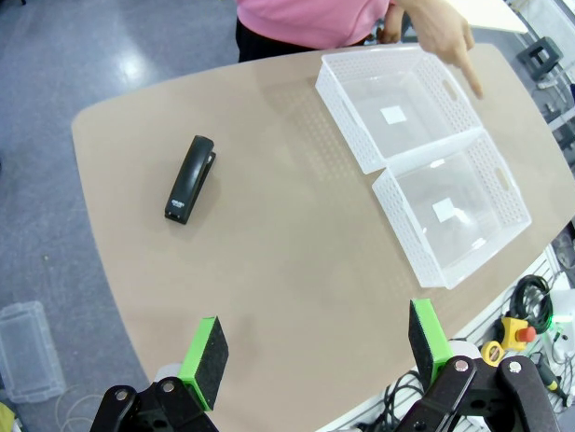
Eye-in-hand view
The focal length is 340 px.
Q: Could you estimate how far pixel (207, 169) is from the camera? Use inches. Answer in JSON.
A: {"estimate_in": 19.1}
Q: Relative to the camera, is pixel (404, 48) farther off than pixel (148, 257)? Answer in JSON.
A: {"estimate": true}
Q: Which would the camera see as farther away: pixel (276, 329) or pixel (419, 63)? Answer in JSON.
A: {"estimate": "pixel (419, 63)"}
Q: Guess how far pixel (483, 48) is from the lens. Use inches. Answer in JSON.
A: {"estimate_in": 33.1}
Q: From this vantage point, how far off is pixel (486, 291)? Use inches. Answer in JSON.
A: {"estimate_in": 22.1}
